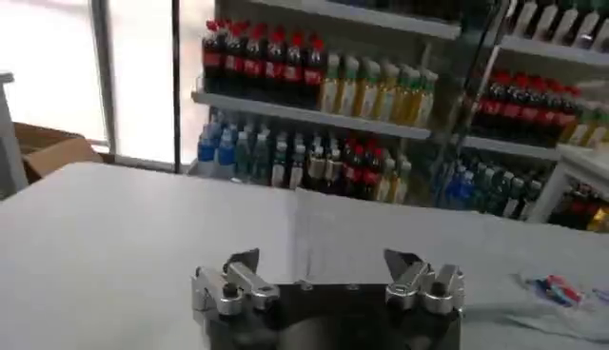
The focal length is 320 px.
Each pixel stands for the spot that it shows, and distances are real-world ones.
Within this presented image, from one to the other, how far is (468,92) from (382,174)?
1.391ft

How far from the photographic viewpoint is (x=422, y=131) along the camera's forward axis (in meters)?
1.176

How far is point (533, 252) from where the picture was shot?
1.347ft

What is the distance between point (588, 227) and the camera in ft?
4.464

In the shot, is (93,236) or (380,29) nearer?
(93,236)

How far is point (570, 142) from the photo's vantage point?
4.025 ft

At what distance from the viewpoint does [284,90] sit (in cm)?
115.1

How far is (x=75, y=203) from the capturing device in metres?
0.345

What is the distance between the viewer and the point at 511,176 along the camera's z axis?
1286mm

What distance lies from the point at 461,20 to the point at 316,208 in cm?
102.1

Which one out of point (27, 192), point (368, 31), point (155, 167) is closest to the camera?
point (27, 192)

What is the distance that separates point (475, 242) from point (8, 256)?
499mm

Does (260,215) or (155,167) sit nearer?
(260,215)

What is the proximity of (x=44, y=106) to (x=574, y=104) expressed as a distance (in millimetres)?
2608

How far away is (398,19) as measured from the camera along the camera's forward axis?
3.392 feet

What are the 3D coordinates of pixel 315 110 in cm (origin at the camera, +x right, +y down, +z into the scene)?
(3.7, -25.0, 115.0)

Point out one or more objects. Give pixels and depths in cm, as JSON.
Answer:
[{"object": "grey cloth", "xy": [382, 233], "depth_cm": 39.3}]

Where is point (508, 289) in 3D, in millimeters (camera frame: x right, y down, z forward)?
(219, 119, 336)
